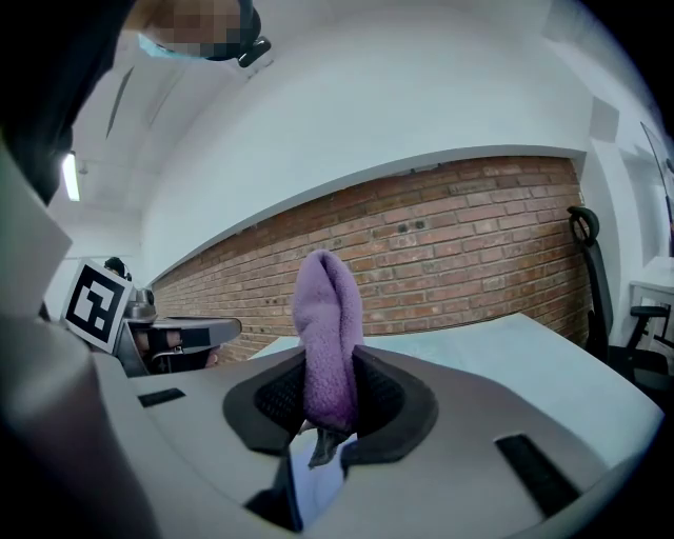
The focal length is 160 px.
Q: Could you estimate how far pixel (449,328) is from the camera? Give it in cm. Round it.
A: ~53 cm
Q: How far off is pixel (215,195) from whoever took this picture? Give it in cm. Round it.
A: ~82 cm
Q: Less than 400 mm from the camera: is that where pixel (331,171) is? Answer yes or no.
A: no
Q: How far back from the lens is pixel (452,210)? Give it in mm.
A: ~532 mm
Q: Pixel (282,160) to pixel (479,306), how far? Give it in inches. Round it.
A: ~41 in
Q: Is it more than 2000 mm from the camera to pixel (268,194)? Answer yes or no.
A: no
